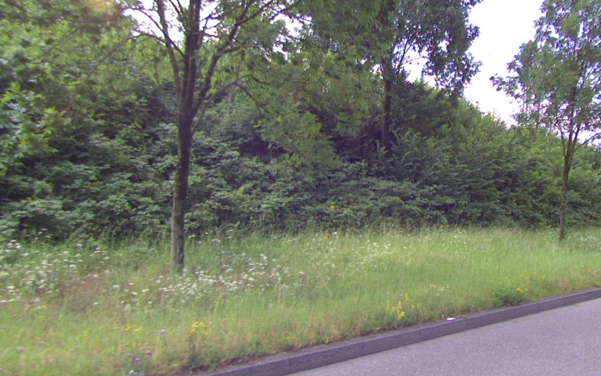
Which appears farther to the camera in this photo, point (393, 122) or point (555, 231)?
point (393, 122)

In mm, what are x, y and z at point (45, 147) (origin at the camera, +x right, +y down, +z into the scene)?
(-5940, -896, 12108)

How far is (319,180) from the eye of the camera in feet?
53.4

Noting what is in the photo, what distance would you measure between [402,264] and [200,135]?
26.2 feet

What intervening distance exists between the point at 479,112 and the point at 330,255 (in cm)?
2372

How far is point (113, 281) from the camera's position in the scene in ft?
24.8

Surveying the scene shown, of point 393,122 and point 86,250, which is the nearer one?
point 86,250

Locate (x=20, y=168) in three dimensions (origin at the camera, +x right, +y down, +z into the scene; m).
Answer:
(-6.16, -0.42, 11.46)

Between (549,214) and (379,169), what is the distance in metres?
8.54

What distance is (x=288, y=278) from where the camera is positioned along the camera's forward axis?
8.92m

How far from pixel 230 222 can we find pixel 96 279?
5.40m

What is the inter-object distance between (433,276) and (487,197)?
492 inches

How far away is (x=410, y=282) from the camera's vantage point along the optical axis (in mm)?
8508

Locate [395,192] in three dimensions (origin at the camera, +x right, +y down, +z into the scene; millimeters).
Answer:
(3308, 158, 17649)

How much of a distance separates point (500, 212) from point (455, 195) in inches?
117

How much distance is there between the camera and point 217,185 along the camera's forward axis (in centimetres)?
1266

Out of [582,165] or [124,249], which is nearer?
[124,249]

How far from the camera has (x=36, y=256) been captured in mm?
8339

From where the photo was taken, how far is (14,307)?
21.1 ft

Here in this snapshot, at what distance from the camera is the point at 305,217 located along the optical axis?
1469 centimetres

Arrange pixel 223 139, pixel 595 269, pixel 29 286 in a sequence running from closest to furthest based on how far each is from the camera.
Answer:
pixel 29 286
pixel 595 269
pixel 223 139

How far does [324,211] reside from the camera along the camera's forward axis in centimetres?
1437

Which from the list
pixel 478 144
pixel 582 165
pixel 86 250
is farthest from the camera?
pixel 582 165
